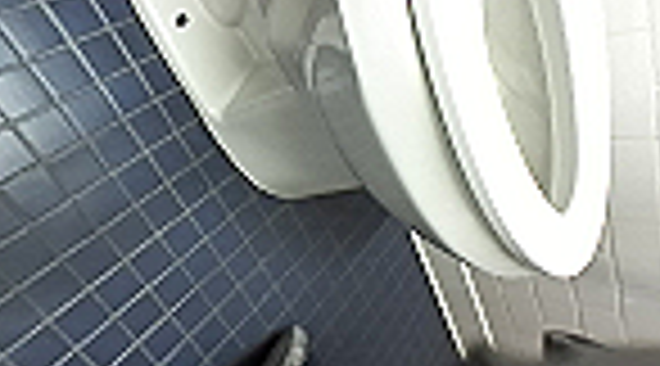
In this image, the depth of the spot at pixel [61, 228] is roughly 19.6 in.
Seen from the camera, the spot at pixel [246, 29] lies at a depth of 24.2 in.
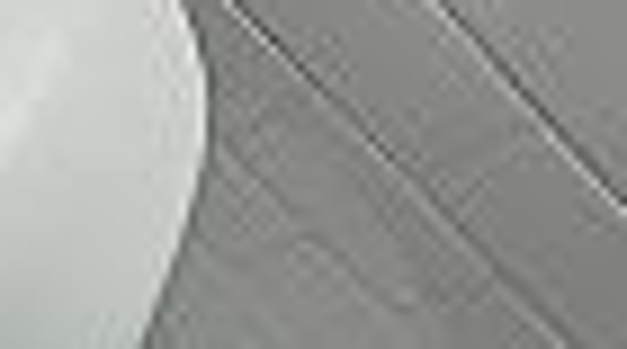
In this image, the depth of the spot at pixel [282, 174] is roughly 17.6 in.
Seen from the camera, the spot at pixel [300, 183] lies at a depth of 17.7 in.
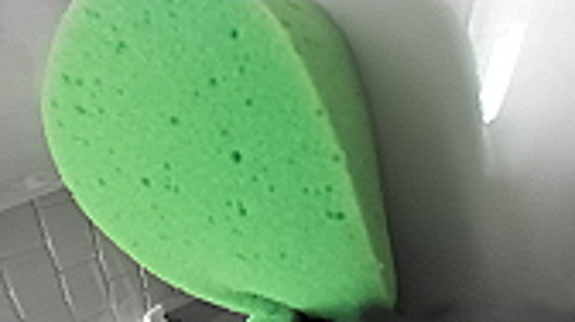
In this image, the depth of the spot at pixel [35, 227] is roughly 22.5 in.
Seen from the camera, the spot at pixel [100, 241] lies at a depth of 25.8 in.
